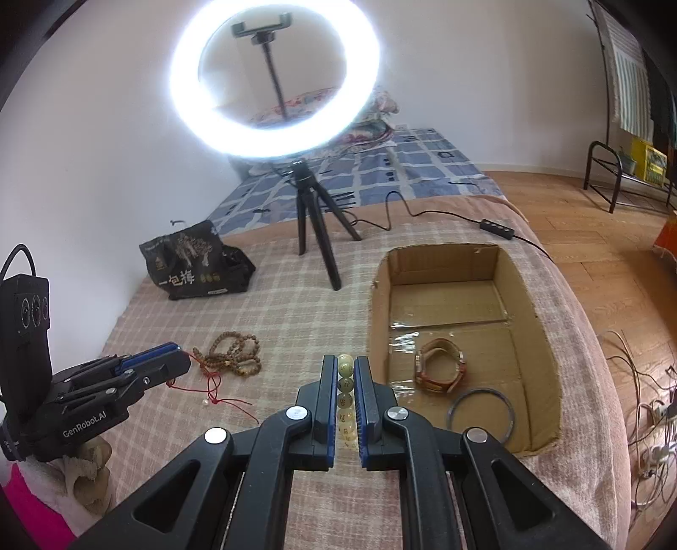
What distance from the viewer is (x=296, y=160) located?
0.34 m

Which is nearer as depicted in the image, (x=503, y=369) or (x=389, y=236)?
(x=503, y=369)

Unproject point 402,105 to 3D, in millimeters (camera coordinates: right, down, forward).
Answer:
(357, -1095, 1191)

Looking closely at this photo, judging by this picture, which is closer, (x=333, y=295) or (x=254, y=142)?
(x=254, y=142)

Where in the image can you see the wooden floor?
(613,254)

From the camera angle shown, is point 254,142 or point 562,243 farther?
point 562,243

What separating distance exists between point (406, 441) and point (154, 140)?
1.01 meters

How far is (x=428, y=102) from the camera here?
1.15 metres

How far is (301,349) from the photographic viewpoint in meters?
0.33

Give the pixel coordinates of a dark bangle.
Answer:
[480,412]

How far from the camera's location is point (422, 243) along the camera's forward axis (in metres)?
0.43

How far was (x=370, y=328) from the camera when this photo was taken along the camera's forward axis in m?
0.26

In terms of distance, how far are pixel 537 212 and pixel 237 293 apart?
1.33 metres

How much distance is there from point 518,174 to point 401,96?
89.8 centimetres

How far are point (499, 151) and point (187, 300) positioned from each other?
1814 millimetres

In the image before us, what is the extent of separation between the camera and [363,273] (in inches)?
16.30

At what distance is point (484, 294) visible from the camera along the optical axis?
0.31 meters

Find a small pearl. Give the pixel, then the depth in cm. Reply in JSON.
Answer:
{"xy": [205, 404], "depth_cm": 29.7}

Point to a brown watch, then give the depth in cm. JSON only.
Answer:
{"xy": [440, 368], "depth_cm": 26.4}

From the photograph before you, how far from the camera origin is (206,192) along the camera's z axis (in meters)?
0.90

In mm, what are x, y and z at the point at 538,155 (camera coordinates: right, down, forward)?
(1333, -936, 1191)
